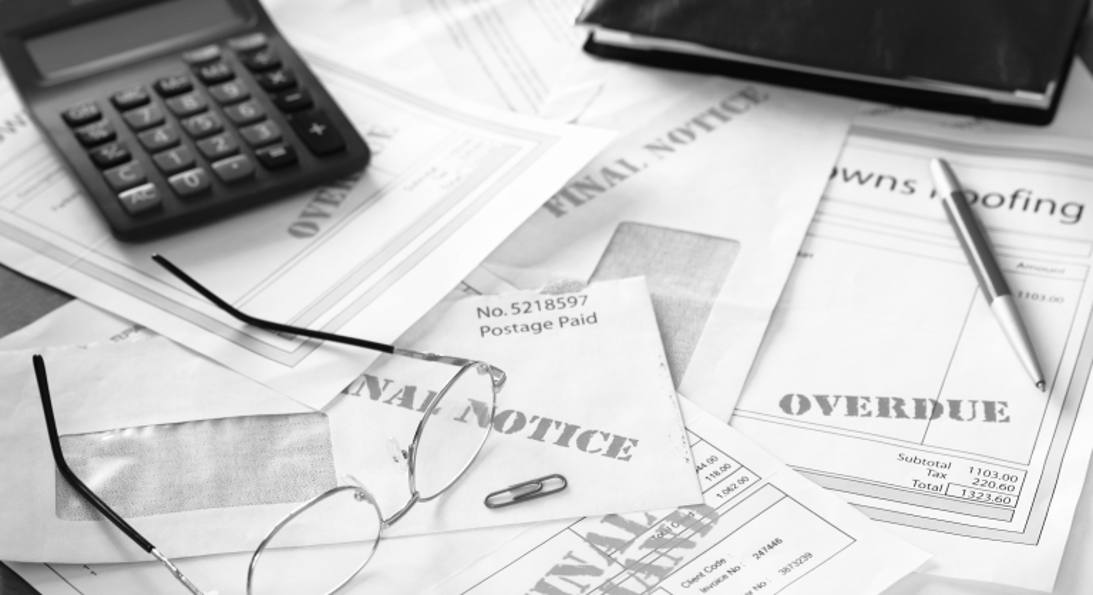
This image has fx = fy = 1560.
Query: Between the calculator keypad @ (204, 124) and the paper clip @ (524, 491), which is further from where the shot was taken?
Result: The calculator keypad.
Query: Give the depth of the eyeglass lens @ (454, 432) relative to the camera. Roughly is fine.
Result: About 57 cm.
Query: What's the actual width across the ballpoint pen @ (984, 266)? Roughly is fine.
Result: About 1 cm.
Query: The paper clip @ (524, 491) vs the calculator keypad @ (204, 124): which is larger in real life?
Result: The calculator keypad.
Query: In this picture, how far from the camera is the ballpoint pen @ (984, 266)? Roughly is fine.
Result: About 62 cm.
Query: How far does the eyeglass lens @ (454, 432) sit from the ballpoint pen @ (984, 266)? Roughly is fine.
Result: About 22 cm.
